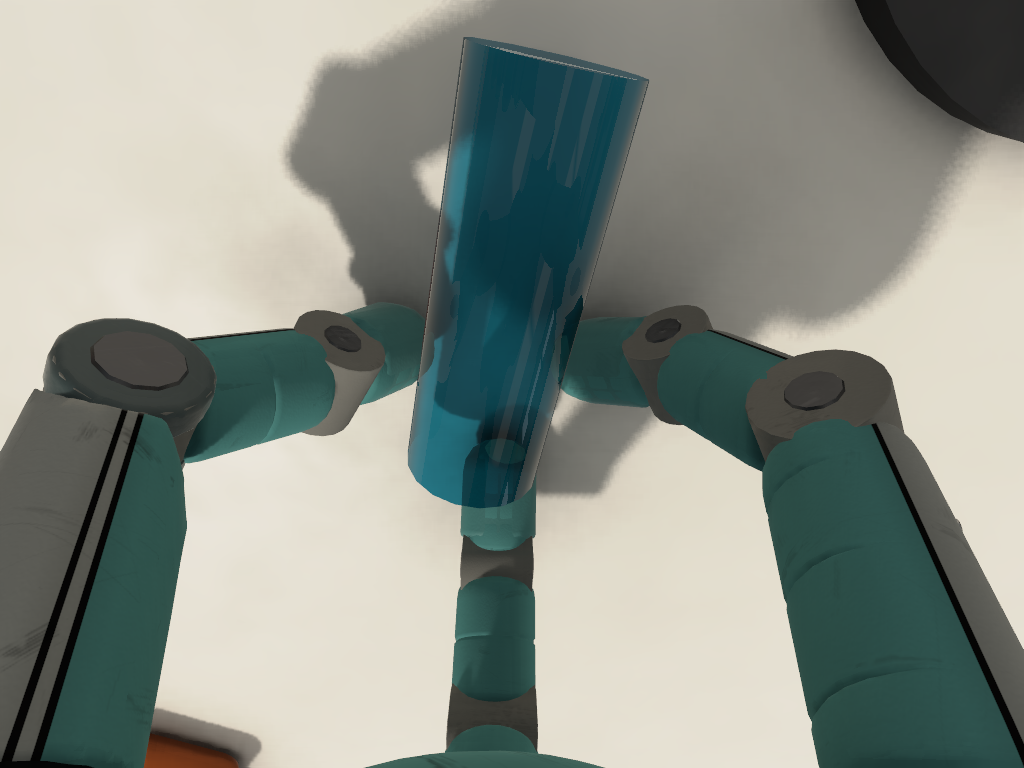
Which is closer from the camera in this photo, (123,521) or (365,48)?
(123,521)

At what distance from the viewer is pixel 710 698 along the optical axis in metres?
0.265

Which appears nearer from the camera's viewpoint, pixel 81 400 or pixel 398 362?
pixel 81 400

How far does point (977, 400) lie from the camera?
178 millimetres

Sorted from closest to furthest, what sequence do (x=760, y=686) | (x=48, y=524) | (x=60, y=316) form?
(x=48, y=524) < (x=60, y=316) < (x=760, y=686)

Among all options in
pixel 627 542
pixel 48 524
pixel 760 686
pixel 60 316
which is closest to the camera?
pixel 48 524

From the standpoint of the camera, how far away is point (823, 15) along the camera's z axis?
4.92 inches

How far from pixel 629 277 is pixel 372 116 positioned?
0.074m

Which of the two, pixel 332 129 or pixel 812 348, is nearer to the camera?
pixel 332 129

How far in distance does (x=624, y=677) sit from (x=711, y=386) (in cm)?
19.2

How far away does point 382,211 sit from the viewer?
5.78 inches

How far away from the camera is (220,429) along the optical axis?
99 mm

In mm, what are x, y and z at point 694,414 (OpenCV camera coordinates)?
(36, 6, 116)

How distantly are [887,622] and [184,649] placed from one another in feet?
0.865

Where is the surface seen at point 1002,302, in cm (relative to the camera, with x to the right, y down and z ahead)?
(13.2, -2.2, 16.1)

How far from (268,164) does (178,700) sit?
0.245 m

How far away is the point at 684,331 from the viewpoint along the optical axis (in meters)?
0.128

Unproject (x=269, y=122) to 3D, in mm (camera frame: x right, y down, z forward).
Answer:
(-55, -59, 136)

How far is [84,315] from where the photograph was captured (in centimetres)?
16.2

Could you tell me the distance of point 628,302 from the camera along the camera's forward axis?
0.526ft

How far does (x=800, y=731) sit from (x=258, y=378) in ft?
0.989

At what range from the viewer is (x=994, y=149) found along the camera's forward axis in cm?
14.0
